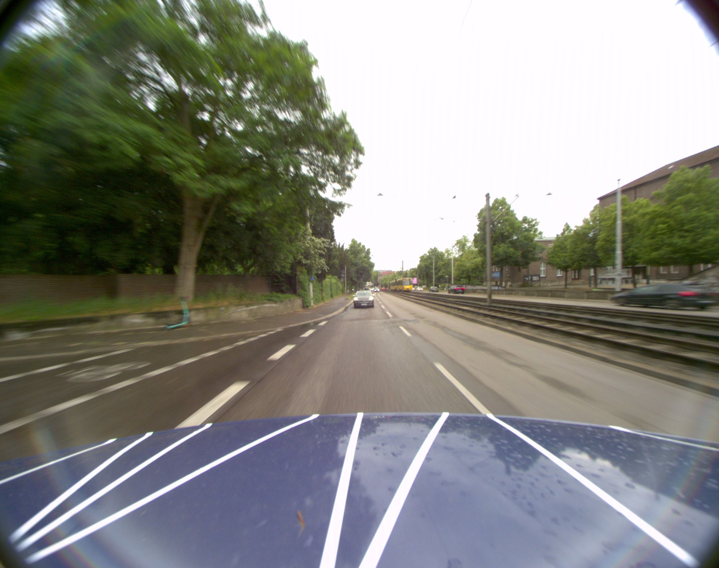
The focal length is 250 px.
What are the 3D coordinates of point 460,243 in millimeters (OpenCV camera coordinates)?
(26151, -11319, 66692)

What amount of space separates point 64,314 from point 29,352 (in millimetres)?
2552

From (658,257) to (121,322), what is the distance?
38.6m

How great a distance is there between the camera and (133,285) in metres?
11.8

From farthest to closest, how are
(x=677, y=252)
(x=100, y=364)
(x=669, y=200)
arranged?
(x=669, y=200) > (x=677, y=252) > (x=100, y=364)

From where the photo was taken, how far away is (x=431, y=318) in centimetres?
1376

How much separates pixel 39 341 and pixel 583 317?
1981 centimetres

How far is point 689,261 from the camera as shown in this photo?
2227 cm

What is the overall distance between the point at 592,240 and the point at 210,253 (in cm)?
4307

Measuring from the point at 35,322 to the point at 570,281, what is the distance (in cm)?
6191

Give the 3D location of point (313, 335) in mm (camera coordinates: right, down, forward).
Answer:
(-1826, 1848, 9612)

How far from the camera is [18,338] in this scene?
752 centimetres

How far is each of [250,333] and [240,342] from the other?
1692 mm

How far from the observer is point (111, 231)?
530 inches

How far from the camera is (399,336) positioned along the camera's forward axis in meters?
9.11

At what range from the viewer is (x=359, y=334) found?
10013 millimetres

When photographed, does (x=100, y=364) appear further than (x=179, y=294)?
No

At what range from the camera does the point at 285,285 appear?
63.6 feet

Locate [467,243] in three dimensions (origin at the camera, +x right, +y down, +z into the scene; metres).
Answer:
(27.99, -11.44, 66.52)

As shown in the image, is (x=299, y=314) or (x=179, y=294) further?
(x=299, y=314)

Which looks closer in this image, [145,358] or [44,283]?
[145,358]

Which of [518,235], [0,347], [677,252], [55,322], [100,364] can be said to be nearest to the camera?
[100,364]

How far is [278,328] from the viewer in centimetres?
1154
